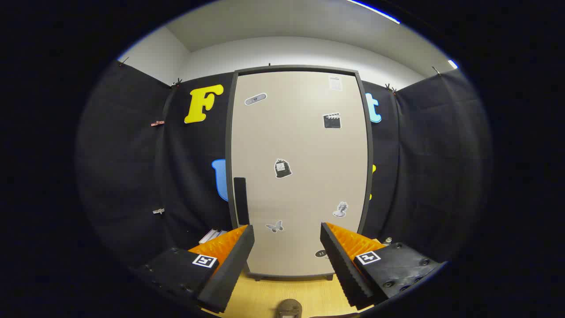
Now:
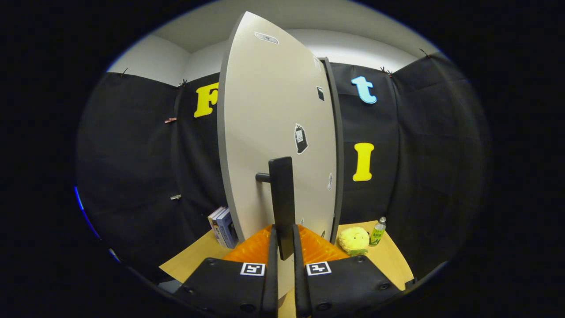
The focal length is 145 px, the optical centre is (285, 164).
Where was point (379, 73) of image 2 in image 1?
[384, 90]
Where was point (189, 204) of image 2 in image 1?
[173, 221]
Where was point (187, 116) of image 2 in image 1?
[177, 120]
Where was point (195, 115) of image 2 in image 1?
[185, 120]
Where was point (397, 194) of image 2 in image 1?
[392, 212]
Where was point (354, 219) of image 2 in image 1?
hidden
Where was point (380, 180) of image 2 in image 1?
[378, 201]
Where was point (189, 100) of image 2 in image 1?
[181, 102]
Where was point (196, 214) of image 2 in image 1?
[182, 232]
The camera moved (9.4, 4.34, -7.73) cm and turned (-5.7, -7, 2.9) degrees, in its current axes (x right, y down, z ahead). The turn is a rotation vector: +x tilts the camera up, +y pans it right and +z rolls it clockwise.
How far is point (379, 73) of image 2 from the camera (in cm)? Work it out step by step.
Match in image 1: (384, 90)
Lens distortion: too large to triangulate
Estimated depth ≈ 70.4 cm
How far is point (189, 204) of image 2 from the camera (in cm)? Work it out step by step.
Match in image 1: (173, 221)
Lens distortion: too large to triangulate
Estimated depth ≈ 92.5 cm
